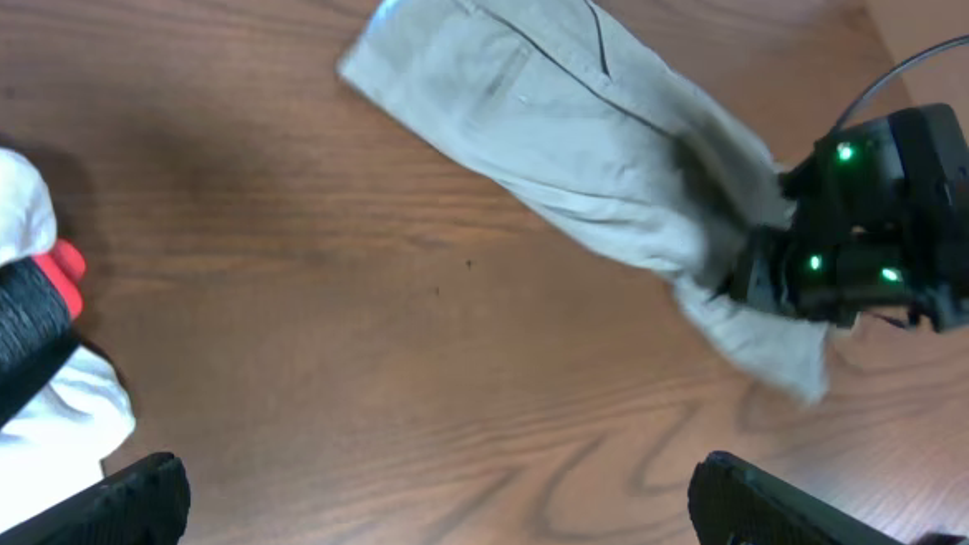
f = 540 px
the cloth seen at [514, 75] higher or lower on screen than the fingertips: higher
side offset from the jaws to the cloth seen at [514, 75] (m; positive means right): 0.06
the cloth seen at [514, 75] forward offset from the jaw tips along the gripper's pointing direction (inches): 17
